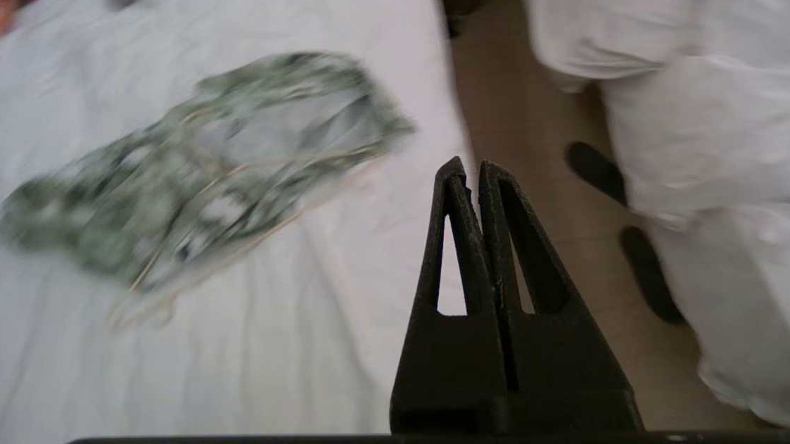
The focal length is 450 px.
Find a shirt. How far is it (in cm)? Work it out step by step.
Pixel: (202, 162)
Edge pixels: (70, 257), (376, 81)
Span in pixels = √((376 − 70)² + (257 − 81)²) = 353 px
Actual span ≈ 46.2 cm
Depth = focal length × actual span ÷ span in pixels = 450 × 46.2 ÷ 353 = 58.9 cm
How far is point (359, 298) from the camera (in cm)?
56.7
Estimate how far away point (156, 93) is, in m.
0.712
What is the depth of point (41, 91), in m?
0.703
